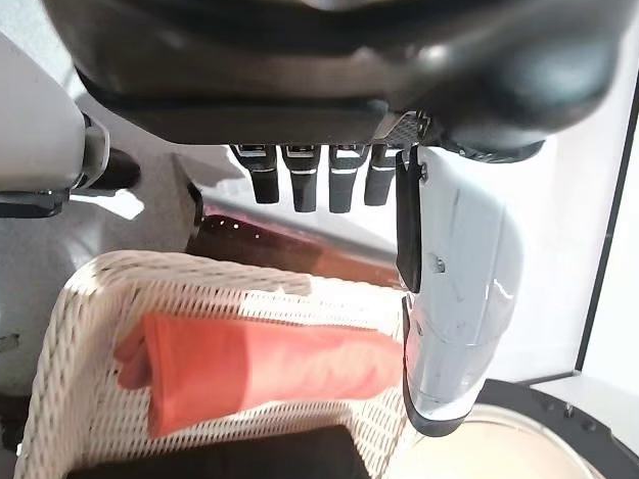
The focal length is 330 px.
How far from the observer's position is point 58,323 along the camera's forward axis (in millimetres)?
168

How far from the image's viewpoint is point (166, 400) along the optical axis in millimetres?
205

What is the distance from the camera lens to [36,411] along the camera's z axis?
0.577ft

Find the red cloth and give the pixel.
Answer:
[266, 367]

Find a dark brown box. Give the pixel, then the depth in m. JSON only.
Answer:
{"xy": [286, 232], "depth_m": 0.292}

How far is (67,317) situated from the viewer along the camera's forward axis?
16.7 cm
